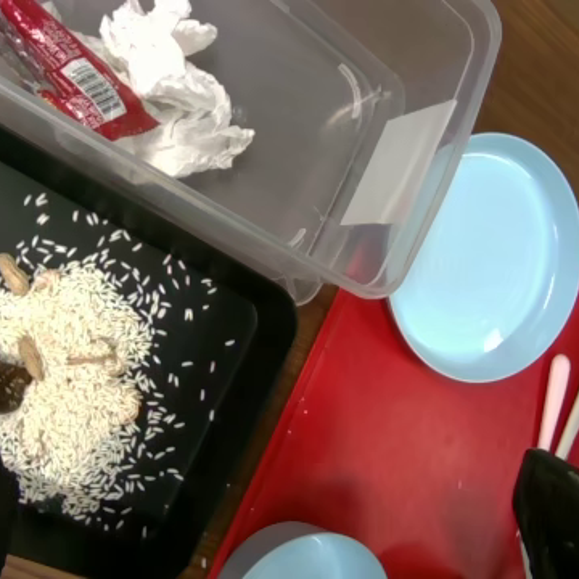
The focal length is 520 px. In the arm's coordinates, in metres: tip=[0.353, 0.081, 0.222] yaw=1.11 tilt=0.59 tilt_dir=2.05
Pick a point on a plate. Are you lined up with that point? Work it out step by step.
Plate: pixel (484, 296)
Where the gripper would land: (120, 351)
Error right in the picture ≈ 0.279 m
Error up in the picture ≈ 0.036 m
Picture right, in the arm's axes = (cos(yaw), sin(yaw)) = (cos(1.11), sin(1.11)) = (0.445, 0.896)
Picture up, in the arm's axes = (-sin(yaw), cos(yaw)) = (-0.896, 0.445)
Move = error right × picture right + error up × picture up = 0.279 × (0.445, 0.896) + 0.036 × (-0.896, 0.445) = (0.092, 0.266) m
New position = tip + move = (0.353, 0.081) + (0.092, 0.266) = (0.445, 0.347) m
Length of the move = √(0.092² + 0.266²) = 0.281 m
Lined up (within 0.02 m)? 0.281 ≥ 0.02, so no
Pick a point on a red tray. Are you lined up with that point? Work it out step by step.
Red tray: pixel (391, 459)
Where the gripper would land: (120, 351)
Error right in the picture ≈ 0.198 m
Error up in the picture ≈ -0.086 m
Picture right, in the arm's axes = (cos(yaw), sin(yaw)) = (cos(1.11), sin(1.11)) = (0.445, 0.896)
Picture up, in the arm's axes = (-sin(yaw), cos(yaw)) = (-0.896, 0.445)
Move = error right × picture right + error up × picture up = 0.198 × (0.445, 0.896) + (-0.086) × (-0.896, 0.445) = (0.165, 0.139) m
New position = tip + move = (0.353, 0.081) + (0.165, 0.139) = (0.518, 0.220) m
Length of the move = √(0.165² + 0.139²) = 0.216 m
Lined up (within 0.02 m)? 0.216 ≥ 0.02, so no
